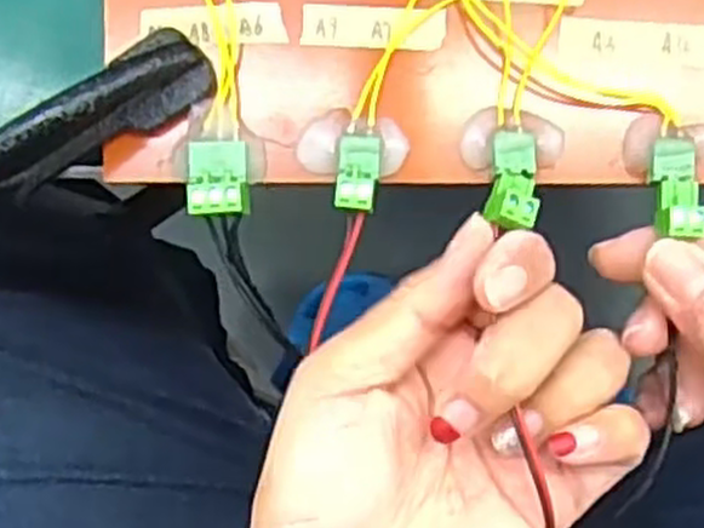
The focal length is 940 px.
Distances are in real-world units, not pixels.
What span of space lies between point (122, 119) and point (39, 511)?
0.23 metres

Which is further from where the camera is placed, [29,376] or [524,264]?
[29,376]

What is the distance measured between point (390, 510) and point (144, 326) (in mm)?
257

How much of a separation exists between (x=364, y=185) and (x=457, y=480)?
0.296 ft

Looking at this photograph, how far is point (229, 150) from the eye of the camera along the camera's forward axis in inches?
11.01

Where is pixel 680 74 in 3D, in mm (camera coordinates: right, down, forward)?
(98, -56, 279)

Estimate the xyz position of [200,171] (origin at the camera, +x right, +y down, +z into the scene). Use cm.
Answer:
(-4.5, -2.7, 27.8)

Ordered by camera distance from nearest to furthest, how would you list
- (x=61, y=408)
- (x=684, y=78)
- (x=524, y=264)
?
(x=524, y=264), (x=684, y=78), (x=61, y=408)

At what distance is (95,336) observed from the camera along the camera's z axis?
46.9 cm

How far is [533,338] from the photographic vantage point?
0.25 meters

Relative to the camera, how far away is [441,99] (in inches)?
11.19

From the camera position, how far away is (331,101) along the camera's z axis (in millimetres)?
286

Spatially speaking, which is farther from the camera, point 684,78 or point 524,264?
point 684,78

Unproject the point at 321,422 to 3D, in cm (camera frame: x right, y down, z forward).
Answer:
(-0.8, 4.4, 25.9)

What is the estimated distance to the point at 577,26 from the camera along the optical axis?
281mm

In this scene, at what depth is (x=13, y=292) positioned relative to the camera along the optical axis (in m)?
0.46

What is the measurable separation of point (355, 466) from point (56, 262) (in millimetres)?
253

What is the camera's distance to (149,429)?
459 millimetres

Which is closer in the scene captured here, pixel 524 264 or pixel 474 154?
pixel 524 264

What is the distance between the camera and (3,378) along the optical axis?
0.44 metres

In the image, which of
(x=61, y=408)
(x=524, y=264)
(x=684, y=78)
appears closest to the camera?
(x=524, y=264)

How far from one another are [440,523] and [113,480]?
0.749 feet

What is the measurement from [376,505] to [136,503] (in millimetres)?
229
